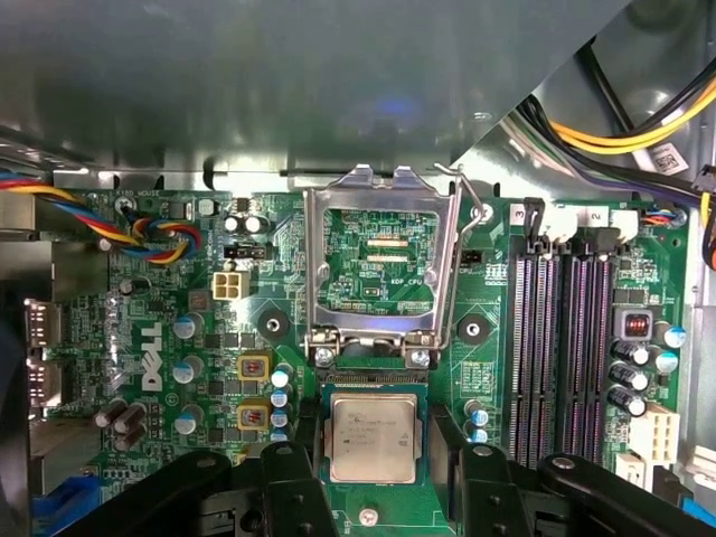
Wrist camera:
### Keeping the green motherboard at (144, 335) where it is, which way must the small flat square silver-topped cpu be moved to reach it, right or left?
Left.

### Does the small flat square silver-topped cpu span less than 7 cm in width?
Yes.

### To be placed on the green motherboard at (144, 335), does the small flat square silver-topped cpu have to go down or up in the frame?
Up.

